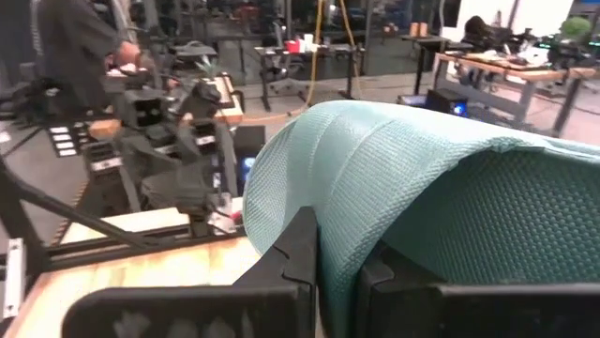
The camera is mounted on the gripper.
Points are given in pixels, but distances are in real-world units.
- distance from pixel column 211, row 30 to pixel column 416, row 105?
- 3.26 m
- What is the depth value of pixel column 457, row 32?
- 3.71 m
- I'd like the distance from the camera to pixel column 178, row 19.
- 4.11 m
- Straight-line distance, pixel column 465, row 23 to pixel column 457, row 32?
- 0.11 m
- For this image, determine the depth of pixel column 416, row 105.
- 4.16 m
